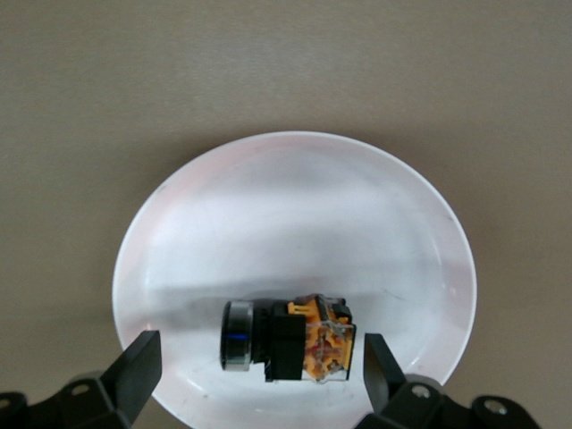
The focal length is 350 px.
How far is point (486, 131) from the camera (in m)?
0.173
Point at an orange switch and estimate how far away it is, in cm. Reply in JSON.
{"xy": [286, 343], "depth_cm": 16.9}
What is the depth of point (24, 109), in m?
0.168
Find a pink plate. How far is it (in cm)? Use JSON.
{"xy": [295, 206], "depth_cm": 18.0}
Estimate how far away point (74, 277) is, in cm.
19.2
